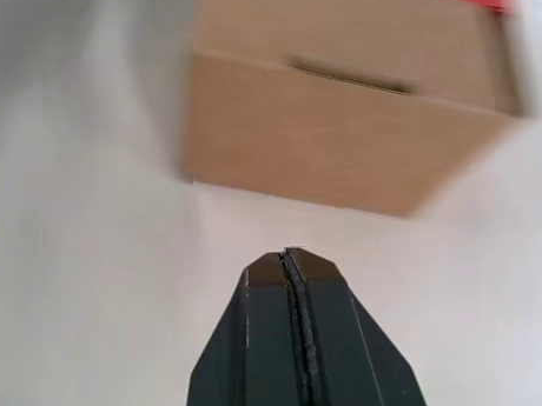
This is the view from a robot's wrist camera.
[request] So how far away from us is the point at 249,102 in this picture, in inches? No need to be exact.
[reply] 5 inches
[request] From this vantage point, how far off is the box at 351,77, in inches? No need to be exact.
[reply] 5 inches
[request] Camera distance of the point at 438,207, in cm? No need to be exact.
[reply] 19 centimeters
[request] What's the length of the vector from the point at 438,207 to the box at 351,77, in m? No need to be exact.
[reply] 0.08 meters
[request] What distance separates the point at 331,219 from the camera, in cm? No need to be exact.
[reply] 18 centimeters
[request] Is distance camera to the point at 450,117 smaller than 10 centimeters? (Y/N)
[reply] N
